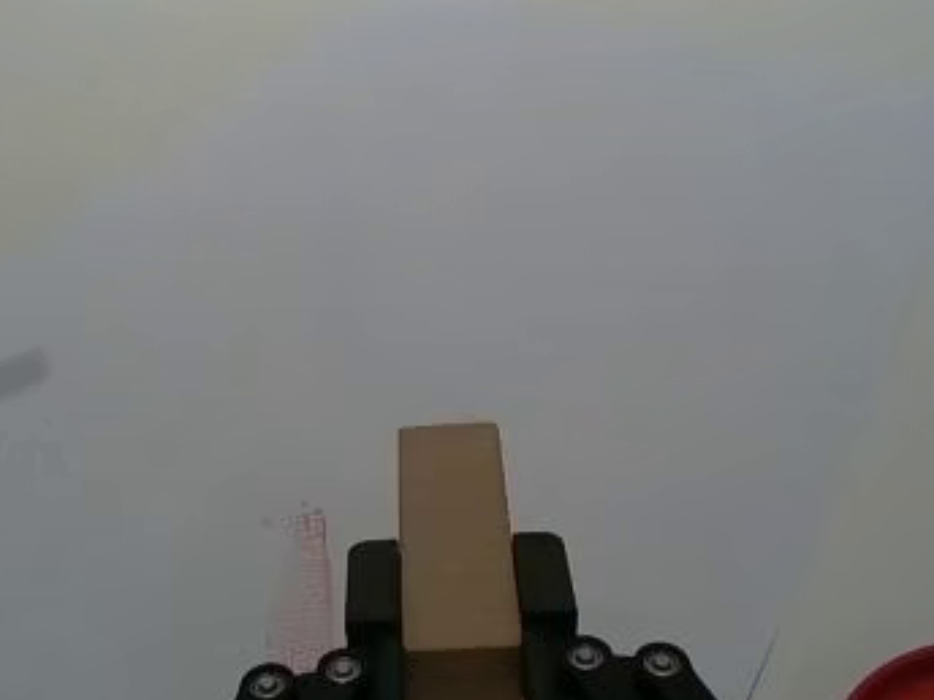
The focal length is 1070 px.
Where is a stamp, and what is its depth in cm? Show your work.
Location: (457, 557)
Edge pixels: (399, 592), (515, 587)
Apparent span = √((515 - 399)² + (592 - 587)²) = 116 px
Physical span ≈ 1.8 cm
Distance from the camera = focal length · physical span / apparent span = 1070 · 1.8 / 116 = 16.6 cm
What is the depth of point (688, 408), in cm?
23.3
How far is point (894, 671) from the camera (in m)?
0.179
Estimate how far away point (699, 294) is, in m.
0.260
